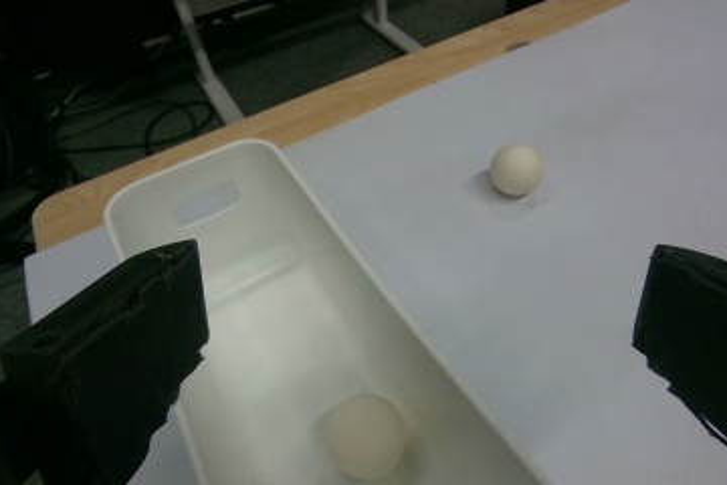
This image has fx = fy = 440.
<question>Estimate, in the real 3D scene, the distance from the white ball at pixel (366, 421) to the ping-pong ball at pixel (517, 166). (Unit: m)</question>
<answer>0.210 m</answer>
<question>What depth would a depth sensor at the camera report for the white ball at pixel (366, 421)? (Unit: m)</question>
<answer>0.215 m</answer>
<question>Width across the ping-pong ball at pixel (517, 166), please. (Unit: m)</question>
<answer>0.038 m</answer>
